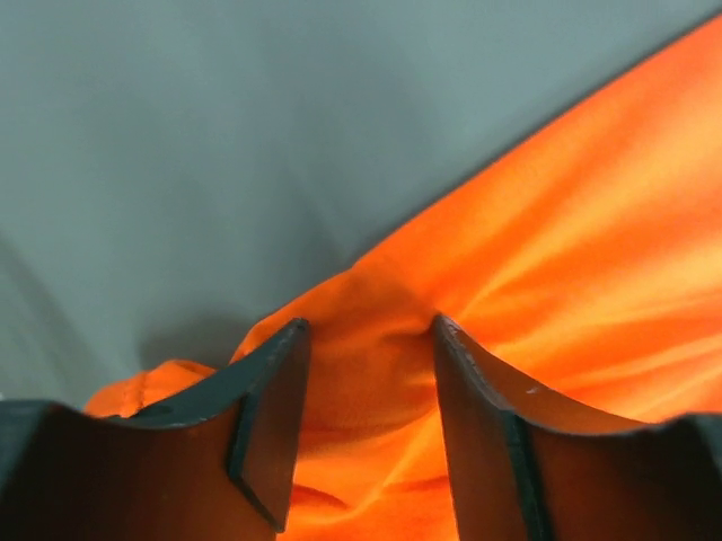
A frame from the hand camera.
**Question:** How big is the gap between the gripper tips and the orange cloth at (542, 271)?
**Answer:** 2.4 in.

